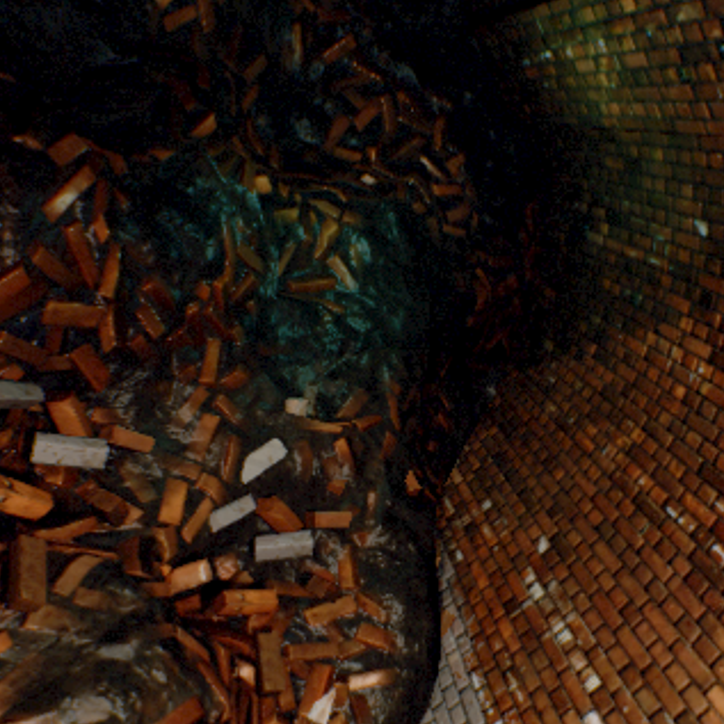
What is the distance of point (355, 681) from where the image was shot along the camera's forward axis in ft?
12.9

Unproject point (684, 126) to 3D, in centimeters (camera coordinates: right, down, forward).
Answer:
(166, -119, 371)

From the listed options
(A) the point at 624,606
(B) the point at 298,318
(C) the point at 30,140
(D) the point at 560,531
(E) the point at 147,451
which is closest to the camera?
(C) the point at 30,140

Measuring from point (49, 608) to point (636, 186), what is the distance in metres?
4.09

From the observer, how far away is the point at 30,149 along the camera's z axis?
3.36 meters

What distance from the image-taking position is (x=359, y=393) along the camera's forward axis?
4.80 m

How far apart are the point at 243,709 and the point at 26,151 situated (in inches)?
108

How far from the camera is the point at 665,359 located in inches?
170

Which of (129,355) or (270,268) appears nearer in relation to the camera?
(129,355)

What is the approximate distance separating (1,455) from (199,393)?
3.31 feet

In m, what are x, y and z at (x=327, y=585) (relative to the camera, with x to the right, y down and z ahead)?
(-0.18, 1.27, 4.05)

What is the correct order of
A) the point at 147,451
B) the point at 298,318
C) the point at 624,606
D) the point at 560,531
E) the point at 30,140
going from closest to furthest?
the point at 30,140, the point at 624,606, the point at 147,451, the point at 560,531, the point at 298,318

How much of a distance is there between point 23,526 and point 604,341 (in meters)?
3.76

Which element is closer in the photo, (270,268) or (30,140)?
(30,140)

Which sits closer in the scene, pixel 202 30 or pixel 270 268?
pixel 270 268

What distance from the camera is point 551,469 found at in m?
5.00

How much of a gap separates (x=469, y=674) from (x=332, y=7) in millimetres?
4685

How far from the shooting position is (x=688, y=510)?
3704 millimetres

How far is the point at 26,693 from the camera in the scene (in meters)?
3.04

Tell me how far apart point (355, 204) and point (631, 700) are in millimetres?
3755

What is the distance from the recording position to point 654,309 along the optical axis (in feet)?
14.9

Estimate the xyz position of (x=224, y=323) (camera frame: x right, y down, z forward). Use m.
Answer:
(-0.76, -0.20, 4.34)

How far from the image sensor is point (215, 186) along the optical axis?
4.30 meters
